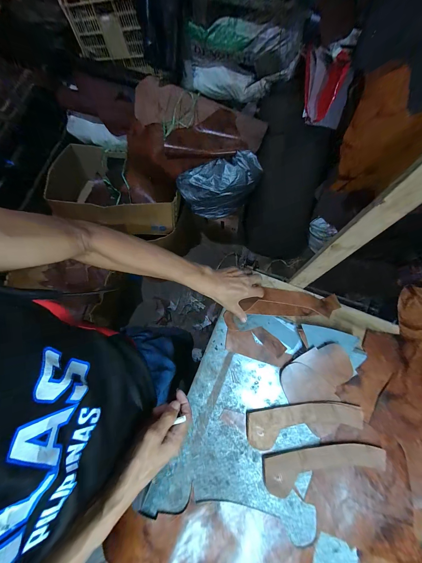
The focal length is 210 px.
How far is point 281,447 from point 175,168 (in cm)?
117.0

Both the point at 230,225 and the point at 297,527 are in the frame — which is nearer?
the point at 297,527

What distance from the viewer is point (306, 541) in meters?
0.38

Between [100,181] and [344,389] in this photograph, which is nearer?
[344,389]

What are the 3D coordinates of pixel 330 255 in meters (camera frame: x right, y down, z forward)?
(0.207, -0.045, 0.363)

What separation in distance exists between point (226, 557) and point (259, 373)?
1.018 ft

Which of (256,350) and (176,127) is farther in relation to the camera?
(176,127)

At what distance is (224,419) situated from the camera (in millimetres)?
432

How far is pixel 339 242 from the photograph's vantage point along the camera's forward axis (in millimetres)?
327

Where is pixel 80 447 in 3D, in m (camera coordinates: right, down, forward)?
(-0.155, 0.197, 0.249)

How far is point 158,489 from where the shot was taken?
0.39 metres

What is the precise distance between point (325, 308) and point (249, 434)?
0.32m

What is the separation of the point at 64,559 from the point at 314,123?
1.33m

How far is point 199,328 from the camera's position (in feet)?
4.41

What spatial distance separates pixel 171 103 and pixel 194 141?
19.4 centimetres

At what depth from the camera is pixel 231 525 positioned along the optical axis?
0.38 meters

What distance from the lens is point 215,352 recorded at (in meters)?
0.46

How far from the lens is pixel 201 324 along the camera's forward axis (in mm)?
1348

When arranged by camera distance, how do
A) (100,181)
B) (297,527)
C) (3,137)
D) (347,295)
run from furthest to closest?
1. (100,181)
2. (3,137)
3. (347,295)
4. (297,527)

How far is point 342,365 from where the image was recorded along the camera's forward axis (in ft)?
1.45

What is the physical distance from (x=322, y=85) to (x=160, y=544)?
143.1cm

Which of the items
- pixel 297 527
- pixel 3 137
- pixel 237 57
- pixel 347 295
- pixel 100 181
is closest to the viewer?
pixel 297 527

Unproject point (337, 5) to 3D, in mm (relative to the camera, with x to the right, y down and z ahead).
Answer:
(429, -933, 710)
